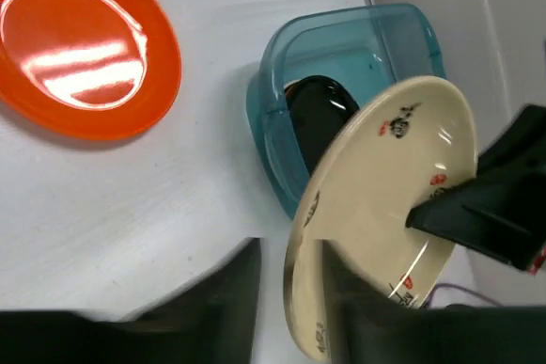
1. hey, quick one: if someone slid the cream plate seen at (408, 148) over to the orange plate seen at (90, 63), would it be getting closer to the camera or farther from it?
farther
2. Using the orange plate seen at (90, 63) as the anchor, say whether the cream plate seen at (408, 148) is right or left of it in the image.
right
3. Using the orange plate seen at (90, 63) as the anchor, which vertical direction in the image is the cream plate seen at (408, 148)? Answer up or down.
down
